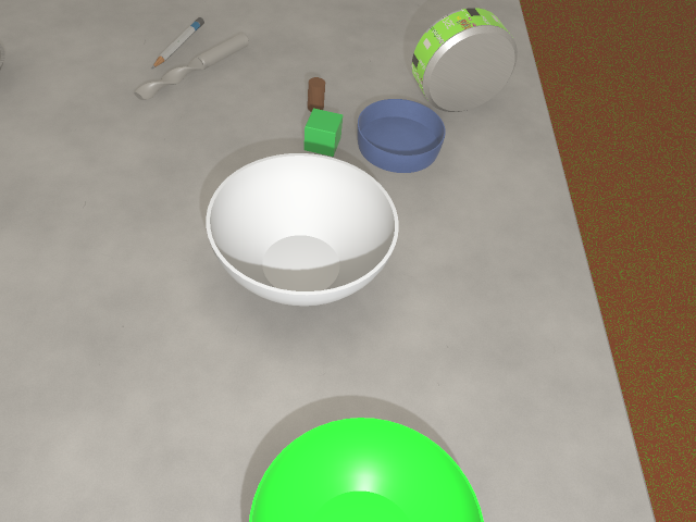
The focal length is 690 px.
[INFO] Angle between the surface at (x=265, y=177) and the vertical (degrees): 23°
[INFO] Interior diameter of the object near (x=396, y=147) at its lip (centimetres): 7 centimeters
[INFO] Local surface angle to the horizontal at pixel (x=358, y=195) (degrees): 63°
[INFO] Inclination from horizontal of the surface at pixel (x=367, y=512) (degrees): 0°
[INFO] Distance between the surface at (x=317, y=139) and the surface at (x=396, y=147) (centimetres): 7 centimeters
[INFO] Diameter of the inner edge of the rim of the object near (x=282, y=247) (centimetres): 12 centimeters
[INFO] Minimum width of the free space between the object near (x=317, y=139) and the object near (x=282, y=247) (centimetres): 6 centimeters
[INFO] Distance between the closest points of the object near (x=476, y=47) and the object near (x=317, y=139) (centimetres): 7 centimeters
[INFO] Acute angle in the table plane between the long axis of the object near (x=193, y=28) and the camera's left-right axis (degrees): 69°
